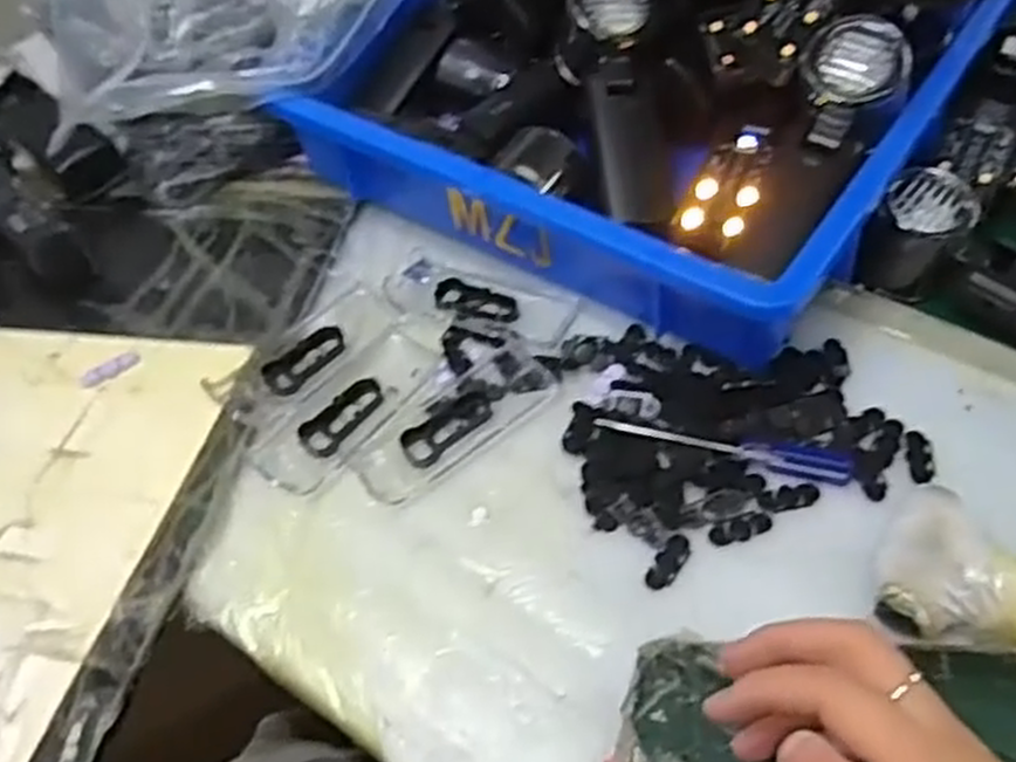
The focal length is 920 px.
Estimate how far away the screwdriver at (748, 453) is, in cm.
44.2
